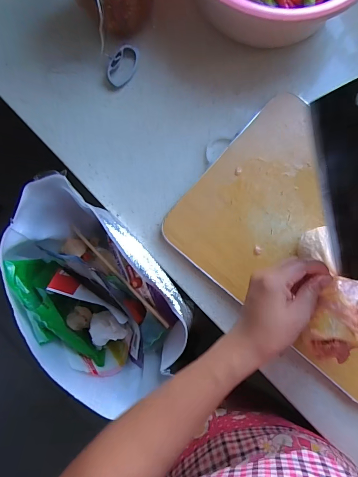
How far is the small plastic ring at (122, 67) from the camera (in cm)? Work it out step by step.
Opposite edges: (128, 44), (116, 90)
Physical size ≈ 7.2 cm
Size in pixels = √((128 - 116)² + (90 - 44)²) = 48 px
Focal length ≈ 310 px
Depth = focal length × physical size / size in pixels = 310 × 7.2 / 48 = 46.5 cm
